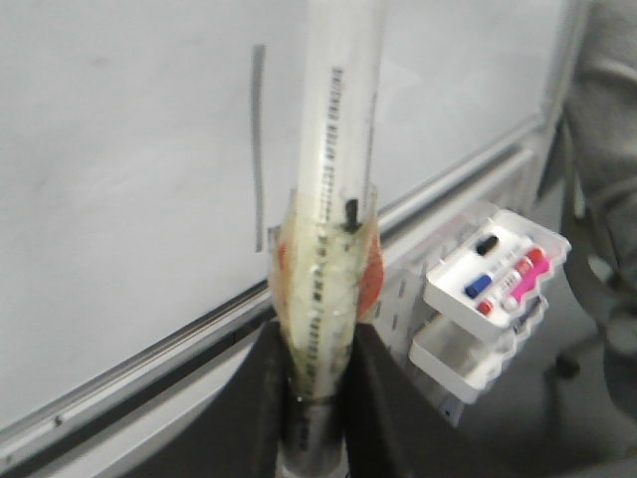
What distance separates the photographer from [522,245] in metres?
0.585

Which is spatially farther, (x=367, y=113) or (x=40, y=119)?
(x=40, y=119)

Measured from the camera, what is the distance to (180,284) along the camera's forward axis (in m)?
0.225

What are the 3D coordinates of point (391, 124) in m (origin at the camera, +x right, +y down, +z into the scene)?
(0.046, -0.060, 0.312)

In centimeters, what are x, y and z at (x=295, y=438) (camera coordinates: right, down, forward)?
(-0.5, 4.6, 10.4)

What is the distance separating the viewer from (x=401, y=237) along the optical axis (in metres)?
0.414

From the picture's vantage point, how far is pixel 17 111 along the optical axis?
0.477 ft

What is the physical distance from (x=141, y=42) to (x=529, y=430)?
4.128ft

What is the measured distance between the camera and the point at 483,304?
0.491m

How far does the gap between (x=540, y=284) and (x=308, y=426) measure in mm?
504

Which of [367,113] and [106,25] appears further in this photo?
[106,25]

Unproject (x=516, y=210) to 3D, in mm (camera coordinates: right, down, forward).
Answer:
(259, -11, 648)

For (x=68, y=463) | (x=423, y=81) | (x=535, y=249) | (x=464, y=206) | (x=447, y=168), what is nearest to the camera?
(x=68, y=463)

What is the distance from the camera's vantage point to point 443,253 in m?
0.515

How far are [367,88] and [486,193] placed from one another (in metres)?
0.464

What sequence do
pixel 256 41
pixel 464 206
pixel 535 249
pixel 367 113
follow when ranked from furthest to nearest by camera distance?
pixel 535 249
pixel 464 206
pixel 256 41
pixel 367 113

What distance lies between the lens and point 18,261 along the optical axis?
0.163 metres

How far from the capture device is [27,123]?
14.9 centimetres

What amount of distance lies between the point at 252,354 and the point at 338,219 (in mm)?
31

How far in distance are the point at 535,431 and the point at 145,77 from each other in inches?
49.51

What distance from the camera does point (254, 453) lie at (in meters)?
0.065

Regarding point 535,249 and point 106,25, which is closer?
point 106,25
